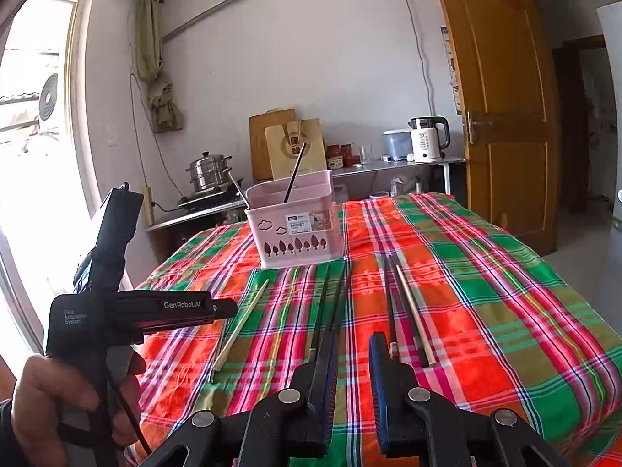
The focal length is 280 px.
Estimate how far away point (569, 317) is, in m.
0.237
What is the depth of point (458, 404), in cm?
19.0
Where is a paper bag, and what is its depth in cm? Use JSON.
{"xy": [285, 139], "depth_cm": 139.8}
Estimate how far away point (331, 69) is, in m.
1.465
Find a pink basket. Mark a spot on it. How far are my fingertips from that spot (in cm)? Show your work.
Where the fingertips would meet: at (352, 347), depth ≈ 12.9 cm
Pink basket: at (298, 232), depth ≈ 44.9 cm
Forward = object depth - fingertip depth = 44.9 - 12.9 = 32.0 cm
Right of the fingertips ≈ -8.6 cm
Down from the fingertips ≈ -9.7 cm
Distance = √(forward² + right² + down²) = √(32.0² + (-8.6)² + (-9.7)²) = 34.5 cm
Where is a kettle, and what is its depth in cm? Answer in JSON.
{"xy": [425, 137], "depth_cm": 126.8}
